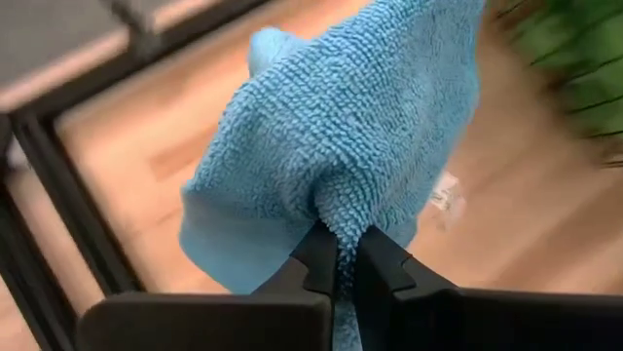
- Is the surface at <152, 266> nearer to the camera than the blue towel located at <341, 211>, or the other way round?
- The blue towel located at <341, 211>.
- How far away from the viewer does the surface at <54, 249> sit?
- About 25.5 centimeters.
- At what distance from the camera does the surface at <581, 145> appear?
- About 29.5 centimeters.
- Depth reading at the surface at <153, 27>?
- About 26.3 centimeters.
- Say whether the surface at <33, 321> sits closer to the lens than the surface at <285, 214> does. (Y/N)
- N.
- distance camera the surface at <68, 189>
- About 25.2 centimeters.
